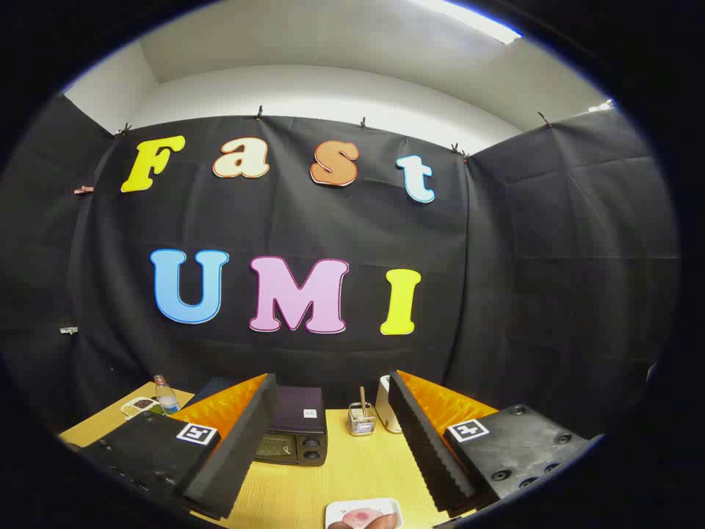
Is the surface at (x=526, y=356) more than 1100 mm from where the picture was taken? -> No
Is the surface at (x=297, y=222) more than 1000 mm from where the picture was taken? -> No
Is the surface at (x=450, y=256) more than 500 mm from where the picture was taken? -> Yes
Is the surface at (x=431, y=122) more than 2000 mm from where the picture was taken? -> No
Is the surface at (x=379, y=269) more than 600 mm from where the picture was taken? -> Yes
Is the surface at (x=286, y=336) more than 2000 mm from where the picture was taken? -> No
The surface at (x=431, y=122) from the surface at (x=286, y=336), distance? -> 1470 mm
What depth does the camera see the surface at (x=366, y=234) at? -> 925 mm
